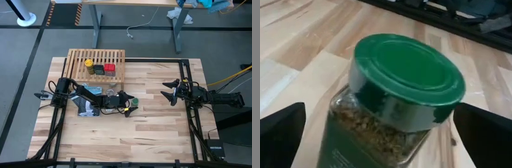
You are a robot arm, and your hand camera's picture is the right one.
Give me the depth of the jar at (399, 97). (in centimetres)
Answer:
7.0 centimeters
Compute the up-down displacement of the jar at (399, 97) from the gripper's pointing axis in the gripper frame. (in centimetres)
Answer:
up by 2.4 centimeters
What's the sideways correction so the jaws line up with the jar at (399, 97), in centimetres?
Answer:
right by 0.4 centimeters
